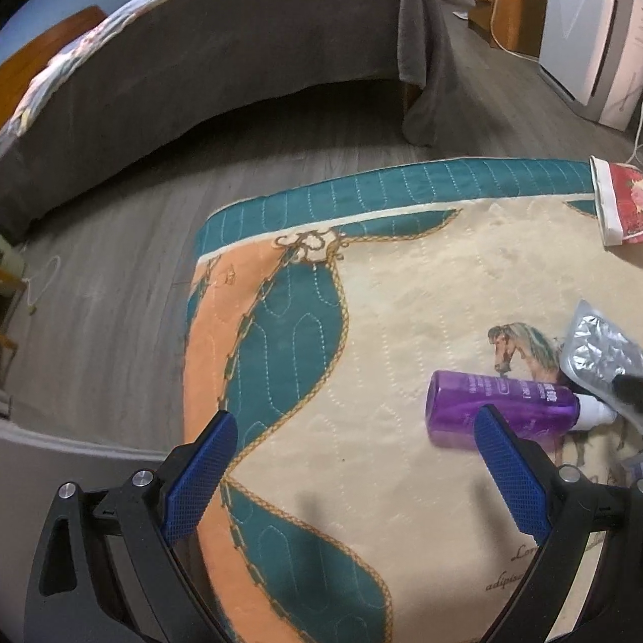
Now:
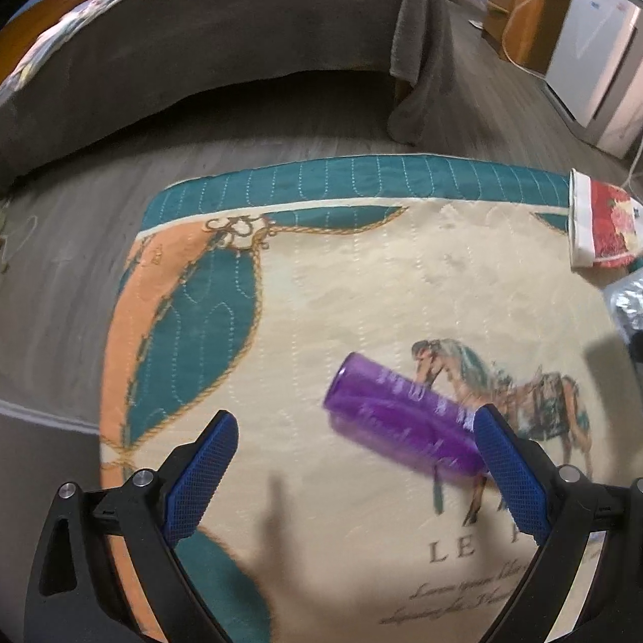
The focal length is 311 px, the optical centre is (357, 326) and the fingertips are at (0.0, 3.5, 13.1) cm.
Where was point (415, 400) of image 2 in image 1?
[504, 394]
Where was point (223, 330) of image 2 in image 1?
[313, 339]
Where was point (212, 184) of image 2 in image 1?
[270, 203]
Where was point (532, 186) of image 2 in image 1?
[560, 177]
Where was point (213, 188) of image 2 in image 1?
[274, 207]
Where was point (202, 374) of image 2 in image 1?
[298, 383]
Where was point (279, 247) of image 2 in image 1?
[354, 256]
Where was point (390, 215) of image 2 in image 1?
[447, 218]
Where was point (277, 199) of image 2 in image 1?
[342, 213]
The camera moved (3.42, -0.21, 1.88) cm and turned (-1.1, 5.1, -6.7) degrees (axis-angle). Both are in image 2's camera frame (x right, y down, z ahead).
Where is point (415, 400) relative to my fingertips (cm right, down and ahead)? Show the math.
Same point in image 1: (504, 394)
Lens distortion: too large to triangulate
Depth ≈ 13.5 cm
Right of the camera = (x - centre x) · depth / focal length = (415 - 357) · 13.5 / 311 = 2.5 cm
Down from the camera = (y - centre y) · depth / focal length = (400 - 326) · 13.5 / 311 = 3.2 cm
Offset = (right, down, depth) - fingertips = (2.5, 3.2, 13.5) - (0.0, 3.5, 13.1) = (2.5, -0.3, 0.4) cm
Between the fingers? maybe
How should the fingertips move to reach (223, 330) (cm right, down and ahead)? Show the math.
Same point in image 1: (313, 339)
Lens distortion: too large to triangulate
Depth ≈ 17.2 cm
Right of the camera ≈ -7.9 cm
Down from the camera ≈ 0.3 cm
Offset = (right, down, depth) - fingertips = (-7.9, 0.3, 17.2) - (0.0, 3.5, 13.1) = (-7.9, -3.2, 4.1) cm
Between the fingers? no
